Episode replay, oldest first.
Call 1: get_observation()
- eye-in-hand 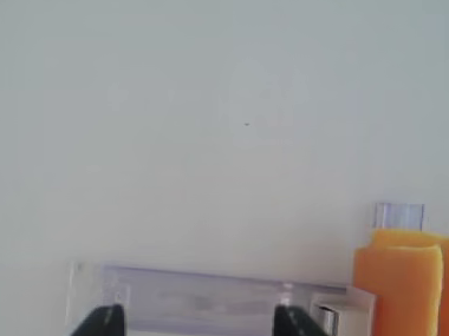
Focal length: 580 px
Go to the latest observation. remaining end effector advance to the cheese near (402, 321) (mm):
115
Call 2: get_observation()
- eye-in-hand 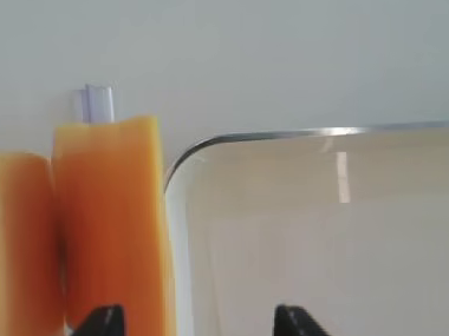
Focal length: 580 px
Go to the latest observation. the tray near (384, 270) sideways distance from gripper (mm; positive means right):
+81
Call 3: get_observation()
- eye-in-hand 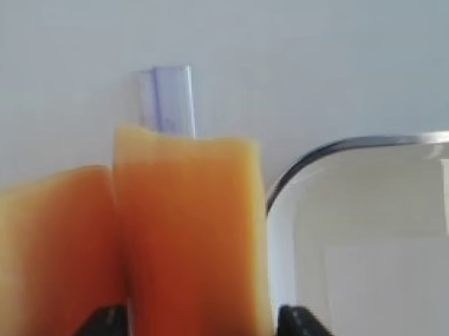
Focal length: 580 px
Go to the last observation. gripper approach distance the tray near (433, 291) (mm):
55
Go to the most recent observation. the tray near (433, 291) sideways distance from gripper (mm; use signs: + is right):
+73
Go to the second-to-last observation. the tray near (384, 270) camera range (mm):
250
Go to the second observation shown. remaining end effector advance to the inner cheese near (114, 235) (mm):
62
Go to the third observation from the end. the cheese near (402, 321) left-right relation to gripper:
right
